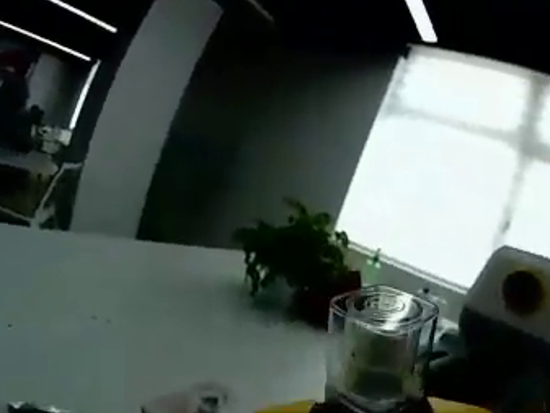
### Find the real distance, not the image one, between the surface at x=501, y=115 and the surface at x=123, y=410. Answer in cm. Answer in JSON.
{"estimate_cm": 273}

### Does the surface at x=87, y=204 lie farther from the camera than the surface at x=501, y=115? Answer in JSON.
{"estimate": true}

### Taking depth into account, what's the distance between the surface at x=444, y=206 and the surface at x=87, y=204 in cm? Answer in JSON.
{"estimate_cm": 286}

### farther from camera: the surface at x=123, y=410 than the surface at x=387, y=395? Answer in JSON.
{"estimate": true}

